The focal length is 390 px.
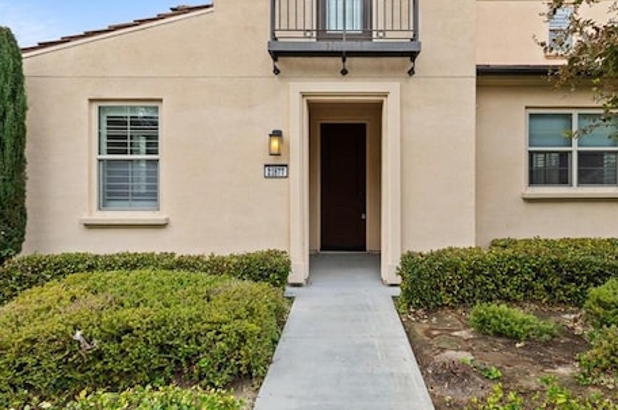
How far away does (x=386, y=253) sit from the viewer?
6143 mm

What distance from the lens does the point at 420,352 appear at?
3.88 m

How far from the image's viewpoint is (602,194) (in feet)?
20.7

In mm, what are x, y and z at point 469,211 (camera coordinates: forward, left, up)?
(5975, -2543, -102)

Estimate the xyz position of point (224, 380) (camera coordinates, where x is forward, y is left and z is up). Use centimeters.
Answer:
(345, 69, -147)

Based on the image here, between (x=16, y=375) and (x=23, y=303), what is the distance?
1136 millimetres

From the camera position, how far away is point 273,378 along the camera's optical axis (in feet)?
11.4

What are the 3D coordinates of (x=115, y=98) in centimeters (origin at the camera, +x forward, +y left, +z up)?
(639, 297, 169)

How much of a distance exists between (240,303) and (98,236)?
3615 millimetres

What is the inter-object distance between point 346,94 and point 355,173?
2.49 meters

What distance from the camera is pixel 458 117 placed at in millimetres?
5903

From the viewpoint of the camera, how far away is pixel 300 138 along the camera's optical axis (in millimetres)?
6132

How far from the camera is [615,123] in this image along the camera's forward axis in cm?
615

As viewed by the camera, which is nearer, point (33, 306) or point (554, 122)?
point (33, 306)

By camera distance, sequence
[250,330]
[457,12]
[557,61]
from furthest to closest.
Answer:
[557,61]
[457,12]
[250,330]

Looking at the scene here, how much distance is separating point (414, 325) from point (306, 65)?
160 inches

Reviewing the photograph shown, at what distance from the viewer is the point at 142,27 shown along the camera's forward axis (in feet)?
20.4

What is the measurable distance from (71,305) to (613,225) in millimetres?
7911

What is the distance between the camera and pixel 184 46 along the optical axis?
6.21 metres

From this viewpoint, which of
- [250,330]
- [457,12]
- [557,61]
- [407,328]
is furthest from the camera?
[557,61]

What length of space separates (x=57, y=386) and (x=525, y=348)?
13.9 ft

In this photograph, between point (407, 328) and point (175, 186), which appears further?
point (175, 186)

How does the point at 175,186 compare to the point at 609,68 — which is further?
the point at 175,186
